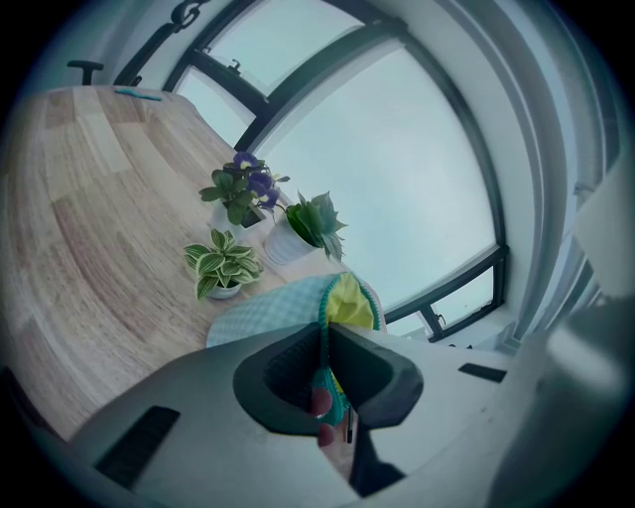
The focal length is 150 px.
Guess how far pixel [192, 343] is from the lens. I need it in centimeters. Digits only.

12.8

Could you check if pixel [245, 130] is closer to the camera than 30 cm? (yes/no)

No.

What's the z-distance of pixel [277, 241] from the camera in centimeters? Digits only.

28.1

What's the depth to pixel [223, 158] in centimeters? Digits only.

36.2

